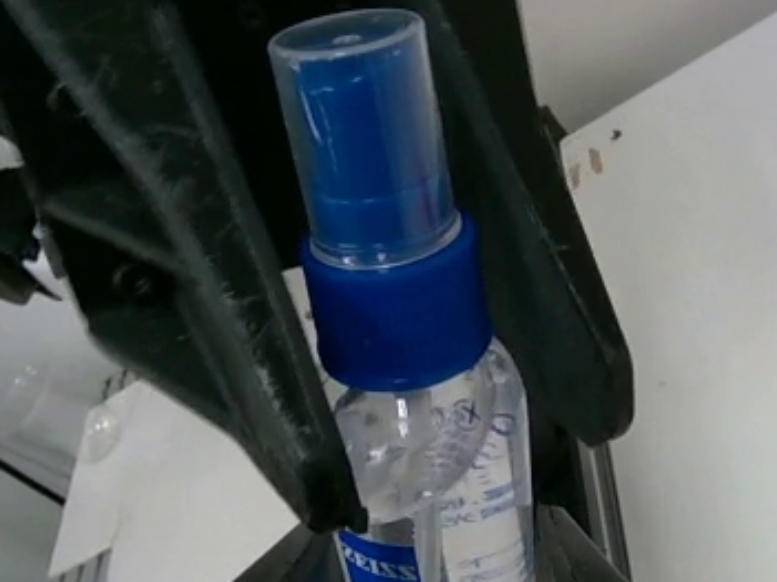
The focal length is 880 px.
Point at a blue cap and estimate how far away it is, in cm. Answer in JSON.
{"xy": [353, 69], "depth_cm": 9.0}
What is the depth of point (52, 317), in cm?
85.0
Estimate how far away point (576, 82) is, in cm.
69.4
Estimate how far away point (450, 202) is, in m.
0.11
